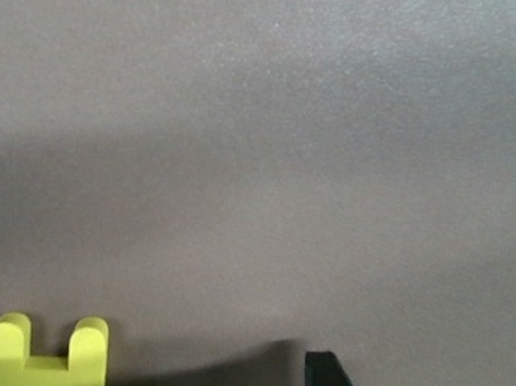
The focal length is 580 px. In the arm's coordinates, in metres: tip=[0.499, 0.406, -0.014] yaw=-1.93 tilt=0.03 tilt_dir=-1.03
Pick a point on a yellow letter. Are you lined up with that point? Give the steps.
Yellow letter: at (18, 379)
Spot straight below the gripper: (135, 361)
Offset right in the picture ≈ -0.028 m
Offset up in the picture ≈ 0.004 m
Picture right, in the arm's axes = (cos(yaw), sin(yaw)) = (cos(-1.93), sin(-1.93)) = (-0.352, -0.936)
Picture up, in the arm's axes = (-sin(yaw), cos(yaw)) = (0.936, -0.352)
Move = offset right · picture right + offset up · picture up = -0.028 · (-0.352, -0.936) + 0.004 · (0.936, -0.352) = (0.014, 0.025) m
Target = tip + move = (0.499, 0.406) + (0.014, 0.025) = (0.513, 0.431) m
Length of the move = √(0.014² + 0.025²) = 0.029 m
Lined up (within 0.02 m)? 0.029 ≥ 0.02, so no
